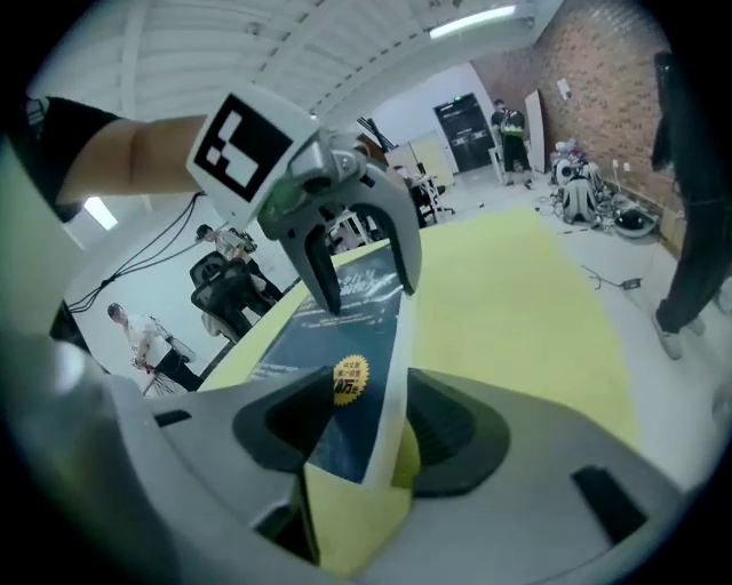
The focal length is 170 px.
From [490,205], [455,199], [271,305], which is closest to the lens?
[271,305]

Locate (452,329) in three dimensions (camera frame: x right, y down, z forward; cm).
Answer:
(8.3, 4.1, 15.6)

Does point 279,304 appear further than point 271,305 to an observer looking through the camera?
No

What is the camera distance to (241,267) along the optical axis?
1256 mm

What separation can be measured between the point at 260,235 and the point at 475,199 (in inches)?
164.62

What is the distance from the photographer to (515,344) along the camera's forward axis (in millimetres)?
109

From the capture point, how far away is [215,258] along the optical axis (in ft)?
3.536

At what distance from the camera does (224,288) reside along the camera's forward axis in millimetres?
1147

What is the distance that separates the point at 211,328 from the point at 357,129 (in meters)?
5.427

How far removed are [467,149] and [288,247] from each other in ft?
29.759

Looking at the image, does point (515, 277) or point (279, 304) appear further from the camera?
point (279, 304)

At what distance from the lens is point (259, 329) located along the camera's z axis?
0.390 metres

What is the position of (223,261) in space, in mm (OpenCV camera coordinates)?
(-1141, -211, 1133)

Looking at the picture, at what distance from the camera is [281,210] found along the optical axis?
0.123 meters

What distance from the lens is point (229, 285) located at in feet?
3.868

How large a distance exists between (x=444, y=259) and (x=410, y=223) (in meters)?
0.148

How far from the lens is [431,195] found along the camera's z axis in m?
1.868
